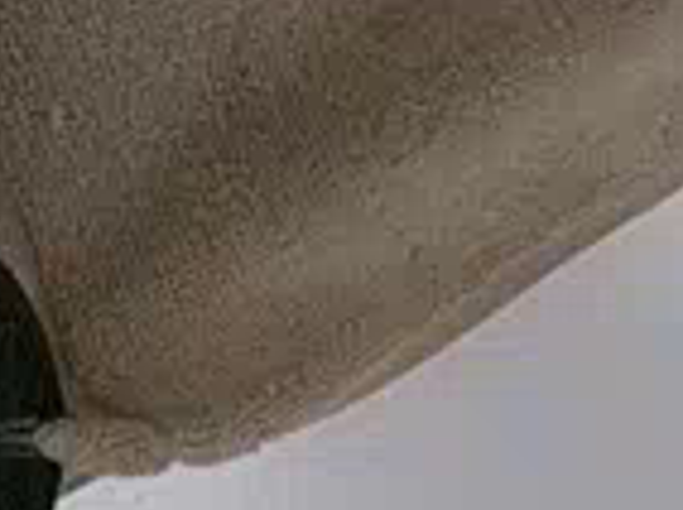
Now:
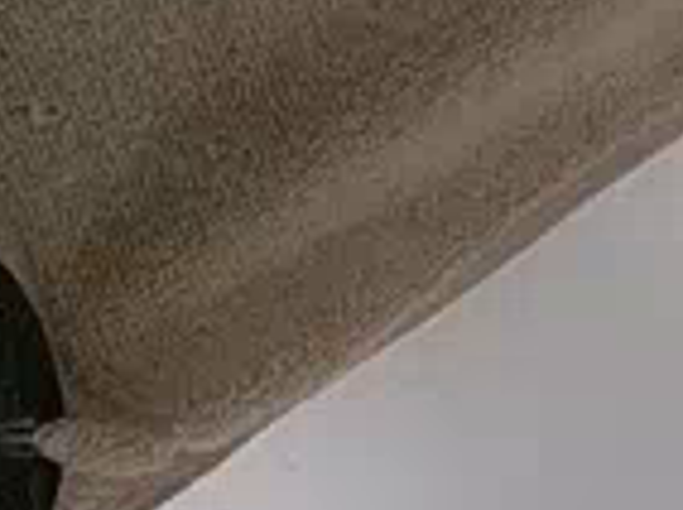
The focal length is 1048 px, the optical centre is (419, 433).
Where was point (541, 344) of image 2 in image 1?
[400, 388]
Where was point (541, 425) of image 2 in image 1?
[395, 466]
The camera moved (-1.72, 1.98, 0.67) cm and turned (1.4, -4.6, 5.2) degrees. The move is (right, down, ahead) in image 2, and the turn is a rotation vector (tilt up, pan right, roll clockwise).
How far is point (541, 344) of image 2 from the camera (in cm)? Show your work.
Match in image 1: (400, 388)
Lens distortion: small
Without the rotation = (400, 388) rotated by (-1.4, 4.6, -5.2) degrees = (481, 412)
Disparity in y = 412 - 344 = 68 px
Pixels from centre = 412 - 433 = -21 px
Depth = (focal length * move down - pixels from centre * move ahead) / disparity = (1048 * 1.98 - (-21) * 0.67) / 68 = (2075.04 - (-14.07)) / 68 = 2089.11 / 68 = 30.7 cm
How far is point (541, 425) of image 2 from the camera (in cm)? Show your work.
Match in image 1: (395, 466)
Lens distortion: small
Without the rotation = (395, 466) rotated by (-1.4, 4.6, -5.2) degrees = (483, 490)
Disparity in y = 490 - 425 = 65 px
Pixels from centre = 490 - 433 = 57 px
Depth = (focal length * move down - pixels from centre * move ahead) / disparity = (1048 * 1.98 - 57 * 0.67) / 65 = (2075.04 - 38.19) / 65 = 2036.85 / 65 = 31.3 cm
